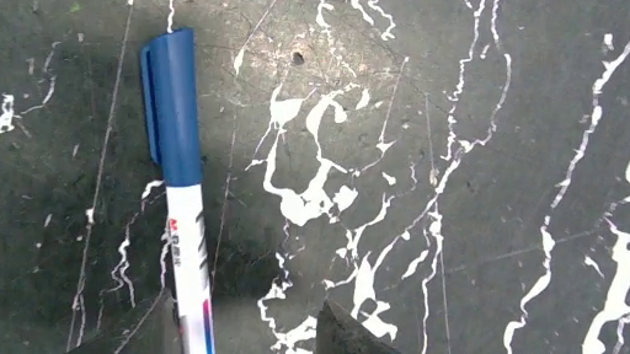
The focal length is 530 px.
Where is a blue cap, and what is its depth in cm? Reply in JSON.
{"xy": [169, 76], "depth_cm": 14.0}
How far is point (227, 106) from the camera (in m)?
0.15
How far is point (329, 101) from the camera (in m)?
0.16
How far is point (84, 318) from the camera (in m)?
0.17
